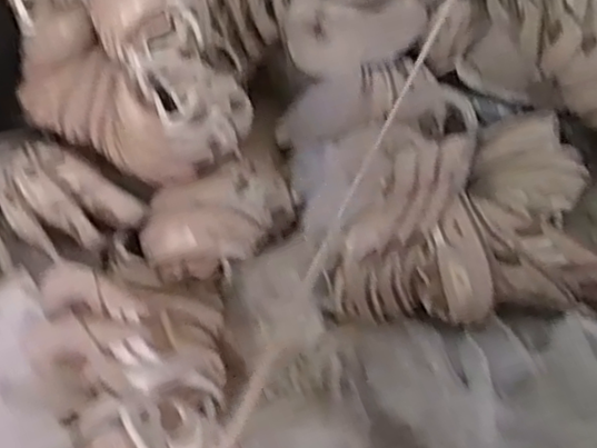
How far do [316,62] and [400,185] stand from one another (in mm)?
395

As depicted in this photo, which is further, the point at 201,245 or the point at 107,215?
the point at 107,215

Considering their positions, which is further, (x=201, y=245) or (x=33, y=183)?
(x=33, y=183)

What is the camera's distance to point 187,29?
3.351 feet

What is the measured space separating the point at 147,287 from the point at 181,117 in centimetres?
22.8

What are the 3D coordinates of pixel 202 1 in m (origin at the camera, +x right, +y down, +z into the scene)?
(-0.136, -0.317, 1.043)

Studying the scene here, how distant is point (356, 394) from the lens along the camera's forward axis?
1017mm

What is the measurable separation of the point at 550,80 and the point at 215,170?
645mm

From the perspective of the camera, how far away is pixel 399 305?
1003 millimetres

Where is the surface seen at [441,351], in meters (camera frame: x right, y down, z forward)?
(0.184, 0.163, 0.944)

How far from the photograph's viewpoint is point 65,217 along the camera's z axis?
1.117 m

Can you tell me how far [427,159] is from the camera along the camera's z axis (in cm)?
104.5

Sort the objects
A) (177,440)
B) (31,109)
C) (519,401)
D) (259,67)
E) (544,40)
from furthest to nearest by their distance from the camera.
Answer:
(259,67) → (544,40) → (31,109) → (519,401) → (177,440)

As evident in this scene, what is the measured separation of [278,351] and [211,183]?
267mm

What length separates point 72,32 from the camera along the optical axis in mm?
1062

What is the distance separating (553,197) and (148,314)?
59.8 cm

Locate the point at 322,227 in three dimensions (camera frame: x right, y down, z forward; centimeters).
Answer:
(3.8, 0.5, 115.0)

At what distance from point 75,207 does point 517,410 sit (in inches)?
26.83

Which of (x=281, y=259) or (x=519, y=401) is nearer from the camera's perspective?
(x=519, y=401)

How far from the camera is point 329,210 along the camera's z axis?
116.8 cm

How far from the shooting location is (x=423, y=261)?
0.964 meters

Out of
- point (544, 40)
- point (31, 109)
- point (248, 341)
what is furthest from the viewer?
point (544, 40)

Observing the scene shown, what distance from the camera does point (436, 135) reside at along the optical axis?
1.278 metres
